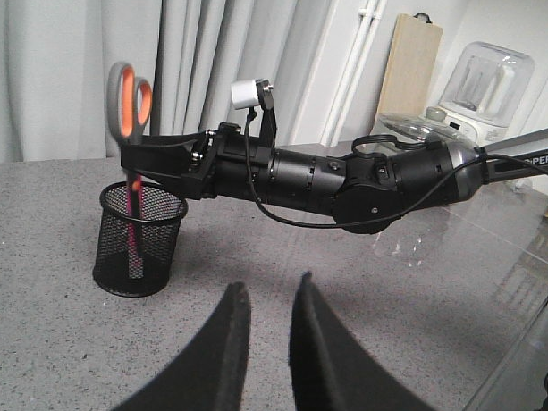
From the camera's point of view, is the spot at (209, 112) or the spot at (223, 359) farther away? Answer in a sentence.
Ranking the spot at (223, 359) and the spot at (209, 112) by depth, the farther comes out as the spot at (209, 112).
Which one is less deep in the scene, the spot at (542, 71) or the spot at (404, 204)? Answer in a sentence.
The nearer to the camera, of the spot at (542, 71) and the spot at (404, 204), is the spot at (404, 204).
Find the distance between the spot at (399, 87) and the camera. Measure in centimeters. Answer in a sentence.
From where the picture was taken, the spot at (399, 87) is about 125.1 cm away.
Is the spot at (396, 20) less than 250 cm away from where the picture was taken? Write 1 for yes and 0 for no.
1
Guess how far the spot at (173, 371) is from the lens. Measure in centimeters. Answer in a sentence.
The distance from the camera to the spot at (173, 371) comes out to 7.3 cm.
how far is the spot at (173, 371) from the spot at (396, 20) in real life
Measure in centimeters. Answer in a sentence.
As the crow flies, the spot at (396, 20) to the spot at (173, 371) is 124.4 cm.
